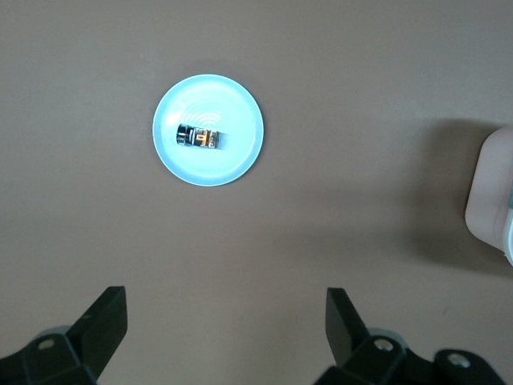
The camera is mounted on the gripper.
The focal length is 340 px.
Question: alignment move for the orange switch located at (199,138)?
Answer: Left 6.8 centimetres and up 9.3 centimetres

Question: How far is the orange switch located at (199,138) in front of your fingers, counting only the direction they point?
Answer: About 39.4 centimetres

